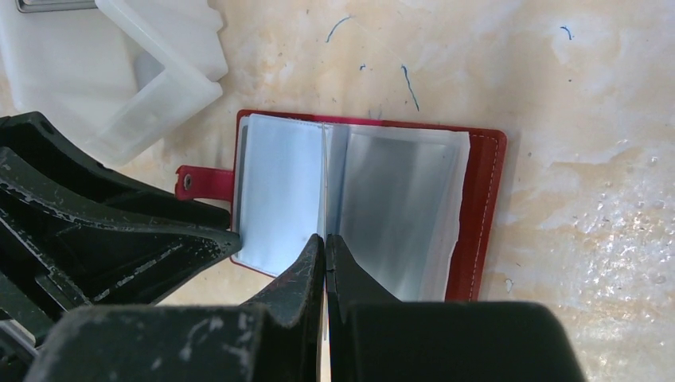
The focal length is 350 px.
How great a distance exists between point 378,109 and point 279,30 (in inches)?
3.24

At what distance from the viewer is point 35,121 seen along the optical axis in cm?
16.8

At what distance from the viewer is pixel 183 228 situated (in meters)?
0.187

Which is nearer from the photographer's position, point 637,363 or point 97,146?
point 637,363

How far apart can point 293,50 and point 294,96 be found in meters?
0.027

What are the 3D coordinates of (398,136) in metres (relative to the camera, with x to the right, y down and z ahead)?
(0.029, -0.027, 0.166)

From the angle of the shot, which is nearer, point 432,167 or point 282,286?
point 282,286

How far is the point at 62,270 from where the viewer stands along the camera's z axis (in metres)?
0.156

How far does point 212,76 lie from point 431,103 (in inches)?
5.35

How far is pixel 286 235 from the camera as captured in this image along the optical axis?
201mm

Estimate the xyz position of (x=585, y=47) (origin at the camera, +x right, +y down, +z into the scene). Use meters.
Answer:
(0.098, -0.058, 0.135)

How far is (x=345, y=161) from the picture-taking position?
18.3cm

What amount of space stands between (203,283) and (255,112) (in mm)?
137

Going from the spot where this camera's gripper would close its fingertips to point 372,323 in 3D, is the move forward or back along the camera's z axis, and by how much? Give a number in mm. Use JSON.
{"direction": "back", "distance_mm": 116}

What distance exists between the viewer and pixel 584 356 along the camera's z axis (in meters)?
0.144

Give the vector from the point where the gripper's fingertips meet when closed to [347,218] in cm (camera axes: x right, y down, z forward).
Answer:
(0.9, -0.7, 3.5)

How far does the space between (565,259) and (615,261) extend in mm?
17

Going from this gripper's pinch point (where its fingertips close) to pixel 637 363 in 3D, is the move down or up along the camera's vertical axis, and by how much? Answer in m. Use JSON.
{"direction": "down", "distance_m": 0.047}

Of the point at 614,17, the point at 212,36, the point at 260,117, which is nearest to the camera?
the point at 614,17

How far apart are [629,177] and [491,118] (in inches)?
2.21

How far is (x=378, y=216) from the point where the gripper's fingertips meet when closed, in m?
0.035

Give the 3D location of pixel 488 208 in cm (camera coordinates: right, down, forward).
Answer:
(6.9, 0.7, 15.7)

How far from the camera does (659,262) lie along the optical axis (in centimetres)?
12.9

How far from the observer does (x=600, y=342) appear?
0.461 feet

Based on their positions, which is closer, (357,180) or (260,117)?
(357,180)

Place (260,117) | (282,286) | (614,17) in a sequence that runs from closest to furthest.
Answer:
(282,286)
(614,17)
(260,117)

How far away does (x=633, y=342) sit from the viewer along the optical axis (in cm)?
13.5
